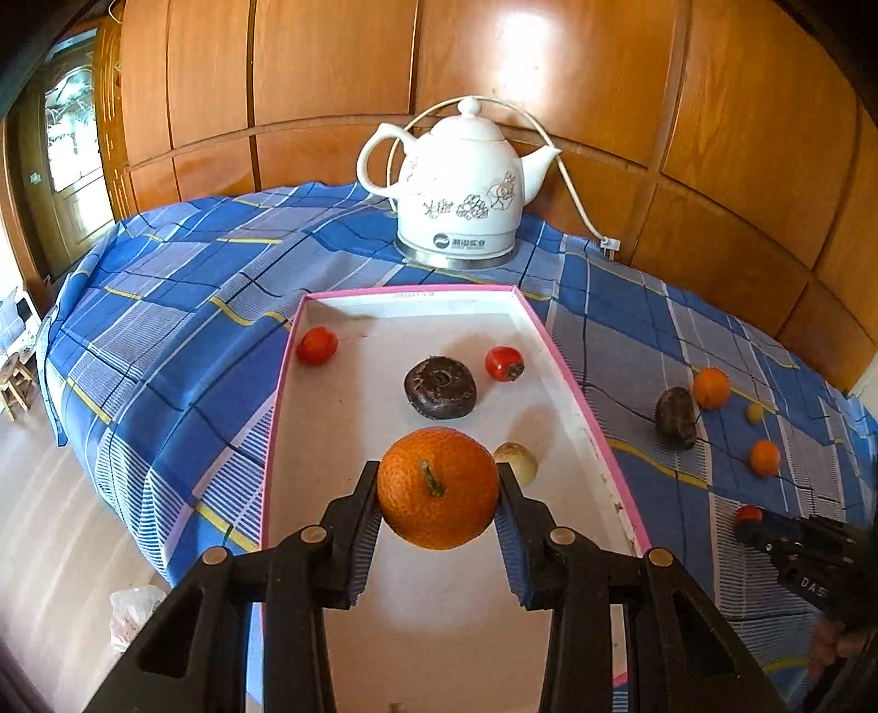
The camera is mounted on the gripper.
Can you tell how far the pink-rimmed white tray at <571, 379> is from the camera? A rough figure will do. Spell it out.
Twenty-two centimetres.

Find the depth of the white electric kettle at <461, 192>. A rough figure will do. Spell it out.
Thirty centimetres.

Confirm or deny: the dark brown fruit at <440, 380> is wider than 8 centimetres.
No.

